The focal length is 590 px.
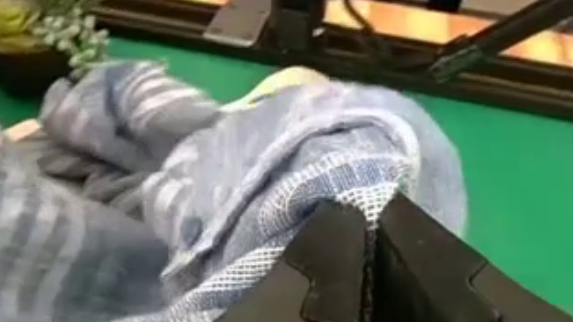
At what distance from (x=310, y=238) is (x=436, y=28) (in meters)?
0.633

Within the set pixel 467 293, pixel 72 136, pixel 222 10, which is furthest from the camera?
pixel 222 10

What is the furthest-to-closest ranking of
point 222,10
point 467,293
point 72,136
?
point 222,10 → point 72,136 → point 467,293

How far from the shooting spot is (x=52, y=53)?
19.40 inches

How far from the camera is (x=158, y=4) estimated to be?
0.631m

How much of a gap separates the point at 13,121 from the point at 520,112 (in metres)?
0.453

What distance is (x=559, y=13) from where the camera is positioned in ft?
1.608

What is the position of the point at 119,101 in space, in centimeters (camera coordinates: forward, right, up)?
(36.8, -10.4, 3.8)

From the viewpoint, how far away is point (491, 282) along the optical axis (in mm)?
70

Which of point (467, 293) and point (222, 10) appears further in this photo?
point (222, 10)

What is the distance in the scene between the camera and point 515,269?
16.50 inches

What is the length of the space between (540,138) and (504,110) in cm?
4.4

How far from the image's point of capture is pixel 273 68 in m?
0.581

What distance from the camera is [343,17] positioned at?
2.153 ft

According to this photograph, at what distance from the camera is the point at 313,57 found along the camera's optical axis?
0.577m

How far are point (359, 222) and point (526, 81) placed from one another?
0.549m

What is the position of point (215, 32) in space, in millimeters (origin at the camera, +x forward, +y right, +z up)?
(590, -72, 131)

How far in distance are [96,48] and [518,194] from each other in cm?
37.4

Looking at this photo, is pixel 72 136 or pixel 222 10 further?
pixel 222 10

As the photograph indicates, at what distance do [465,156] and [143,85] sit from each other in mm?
281

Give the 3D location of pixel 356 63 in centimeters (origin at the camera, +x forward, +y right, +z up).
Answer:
(57.4, 6.8, 9.6)

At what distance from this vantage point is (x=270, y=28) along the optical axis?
0.592m
